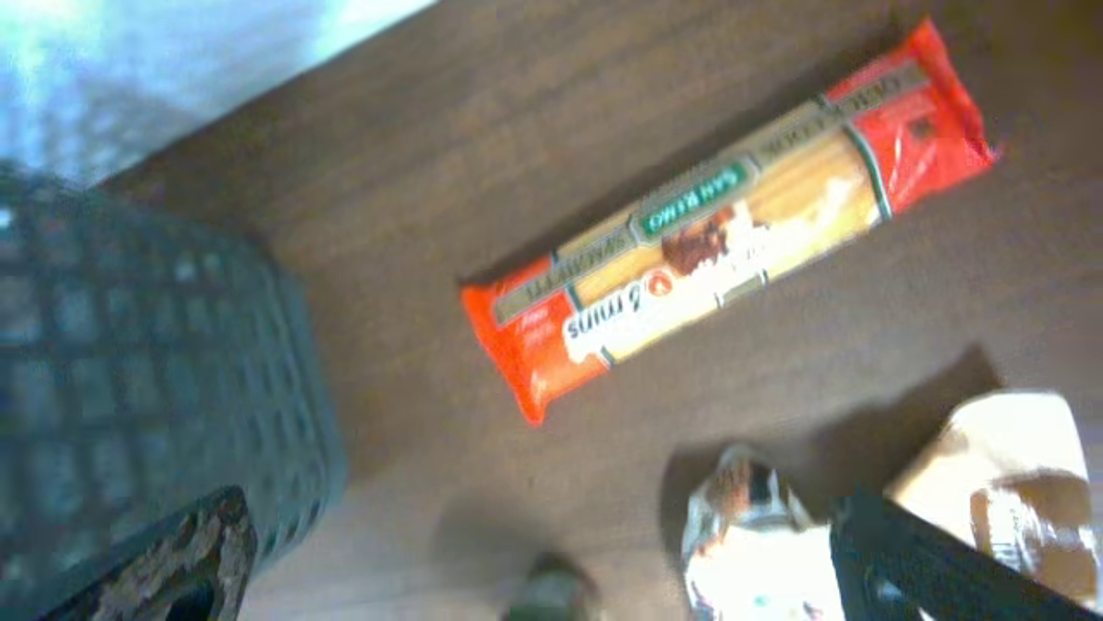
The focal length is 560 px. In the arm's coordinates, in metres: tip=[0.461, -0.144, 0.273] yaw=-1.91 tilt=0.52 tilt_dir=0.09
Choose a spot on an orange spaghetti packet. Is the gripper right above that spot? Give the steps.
Orange spaghetti packet: pixel (879, 144)
Spot straight below the gripper: (648, 381)
Gap right in the image ≈ 0.127 m
Gap up in the image ≈ 0.136 m
Image right, in the arm's axes = (cos(yaw), sin(yaw)) = (cos(-1.91), sin(-1.91)) = (-0.333, -0.943)
Image up, in the arm's axes = (-sin(yaw), cos(yaw)) = (0.943, -0.333)
Move = gap right × image right + gap up × image up = 0.127 × (-0.333, -0.943) + 0.136 × (0.943, -0.333) = (0.086, -0.165) m
Goal = tip + move = (0.461, -0.144) + (0.086, -0.165) = (0.547, -0.309) m
Length of the move = √(0.086² + (-0.165)²) = 0.186 m
Lined up (within 0.02 m)? 0.186 ≥ 0.02, so no
